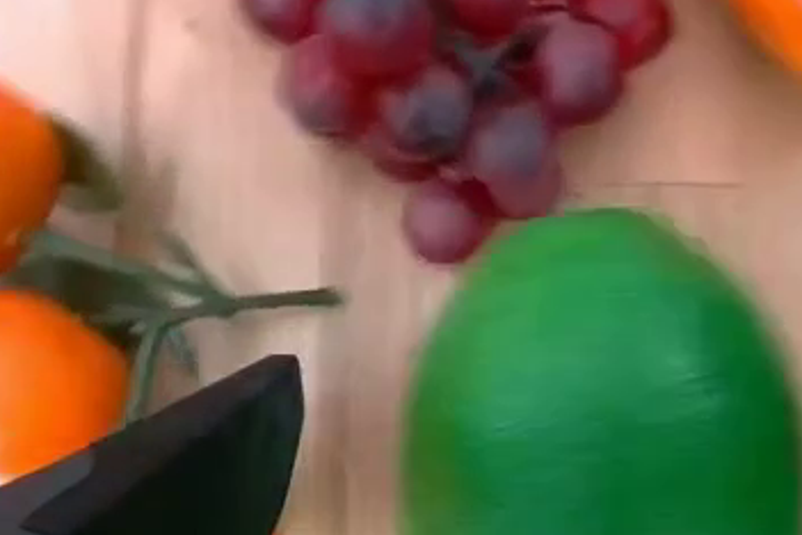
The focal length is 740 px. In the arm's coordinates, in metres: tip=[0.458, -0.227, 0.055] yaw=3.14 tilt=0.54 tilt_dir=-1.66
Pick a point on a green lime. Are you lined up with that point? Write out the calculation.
Green lime: pixel (606, 469)
Going straight down, the gripper lands at: (565, 398)
Error right in the image ≈ 0.005 m
Error up in the image ≈ -0.010 m
Image right, in the arm's axes = (cos(yaw), sin(yaw)) = (cos(3.14), sin(3.14)) = (-1.000, 0.002)
Image up, in the arm's axes = (-sin(yaw), cos(yaw)) = (-0.002, -1.000)
Move = error right × image right + error up × image up = 0.005 × (-1.000, 0.002) + (-0.010) × (-0.002, -1.000) = (-0.005, 0.010) m
New position = tip + move = (0.458, -0.227) + (-0.005, 0.010) = (0.453, -0.217) m
Length of the move = √((-0.005)² + 0.010²) = 0.011 m
Lined up (within 0.02 m)? 0.011 < 0.02, so yes
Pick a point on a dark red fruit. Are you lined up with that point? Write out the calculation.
Dark red fruit: pixel (624, 8)
Going straight down, the gripper lands at: (565, 398)
Error right in the image ≈ 0.016 m
Error up in the image ≈ 0.075 m
Image right, in the arm's axes = (cos(yaw), sin(yaw)) = (cos(3.14), sin(3.14)) = (-1.000, 0.002)
Image up, in the arm's axes = (-sin(yaw), cos(yaw)) = (-0.002, -1.000)
Move = error right × image right + error up × image up = 0.016 × (-1.000, 0.002) + 0.075 × (-0.002, -1.000) = (-0.016, -0.075) m
New position = tip + move = (0.458, -0.227) + (-0.016, -0.075) = (0.442, -0.302) m
Length of the move = √((-0.016)² + (-0.075)²) = 0.077 m
Lined up (within 0.02 m)? 0.077 ≥ 0.02, so no
